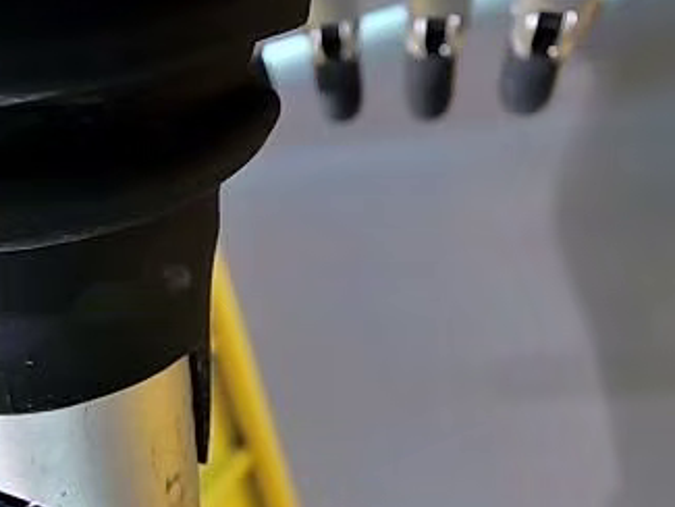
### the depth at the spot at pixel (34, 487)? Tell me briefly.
8.2 centimetres or so.

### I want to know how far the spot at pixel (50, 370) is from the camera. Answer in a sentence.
It's about 7.5 centimetres away.

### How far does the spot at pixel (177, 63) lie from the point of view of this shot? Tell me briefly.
Looks like 5.8 centimetres.

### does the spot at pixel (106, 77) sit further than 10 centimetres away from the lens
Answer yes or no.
no

